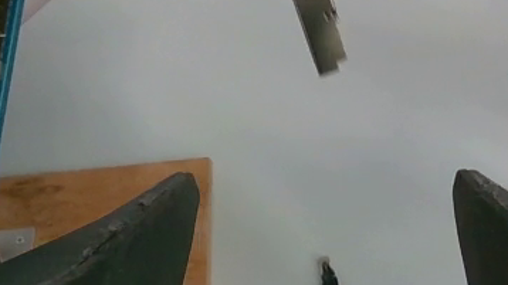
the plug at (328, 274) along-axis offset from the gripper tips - 0.128 m
